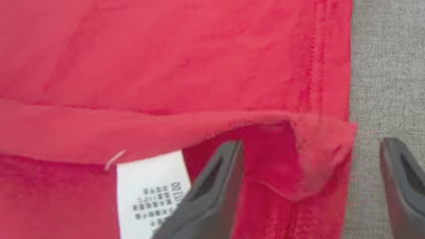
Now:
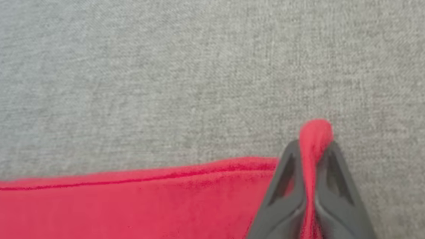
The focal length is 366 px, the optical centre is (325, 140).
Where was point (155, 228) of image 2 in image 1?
out of view
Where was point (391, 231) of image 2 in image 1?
[394, 14]
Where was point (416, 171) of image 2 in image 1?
out of view
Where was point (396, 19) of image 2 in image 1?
out of view
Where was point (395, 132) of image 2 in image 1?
out of view
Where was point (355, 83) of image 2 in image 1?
out of view
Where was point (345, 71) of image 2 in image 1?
out of view
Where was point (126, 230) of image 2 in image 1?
out of view
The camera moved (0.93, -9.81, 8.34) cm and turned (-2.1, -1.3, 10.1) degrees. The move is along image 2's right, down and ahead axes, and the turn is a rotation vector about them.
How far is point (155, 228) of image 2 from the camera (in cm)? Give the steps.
Match in image 1: out of view, so can't triangulate
Depth by eye: about 10.2 cm
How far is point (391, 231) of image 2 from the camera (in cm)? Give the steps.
Match in image 1: (394, 14)
Lens distortion: small
Without the rotation = (394, 14) rotated by (2.1, 1.3, -10.1) degrees = (379, -13)
Disparity in y = -13 - 231 = -244 px
Pixels from centre = -13 - 140 = -153 px
Depth = (focal length * move down - pixels from centre * move ahead) / disparity = (366 * (-9.81) - (-153) * 8.34) / (-244) = (-3590.46 - (-1276.02)) / (-244) = -2314.44 / (-244) = 9.5 cm
